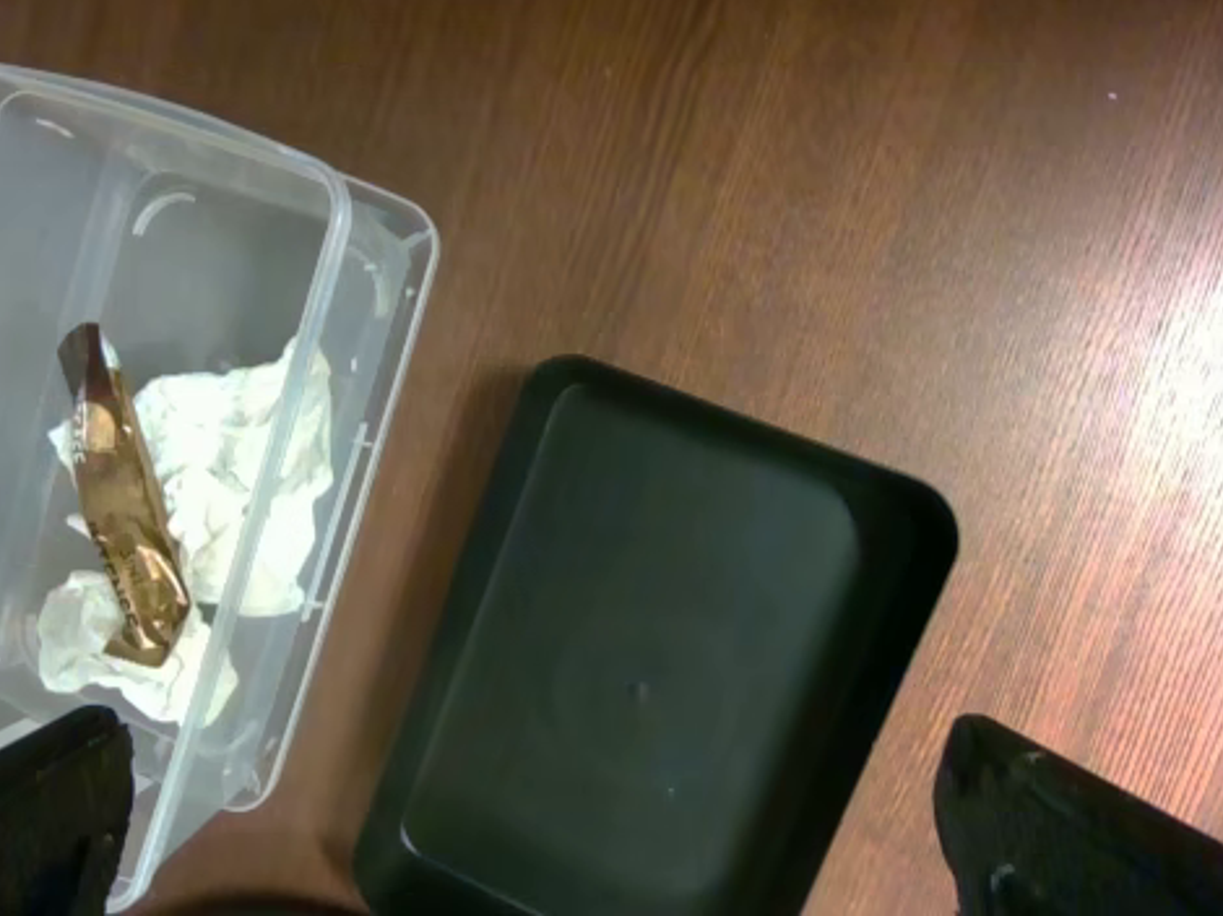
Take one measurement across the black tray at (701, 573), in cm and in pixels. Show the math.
Actual size ≈ 19.9 cm
Edges: (443, 621), (857, 775)
Size in pixels = √((857 − 443)² + (775 − 621)²) = 442 px
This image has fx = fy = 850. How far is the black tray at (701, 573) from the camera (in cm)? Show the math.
Distance from the camera = focal length × actual size / size in pixels = 850 × 19.9 / 442 = 38.3 cm
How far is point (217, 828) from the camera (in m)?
0.448
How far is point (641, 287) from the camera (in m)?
0.390
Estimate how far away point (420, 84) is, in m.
0.410
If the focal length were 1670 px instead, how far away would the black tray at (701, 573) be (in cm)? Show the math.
Distance from the camera = focal length × actual size / size in pixels = 1670 × 19.9 / 442 = 75.2 cm
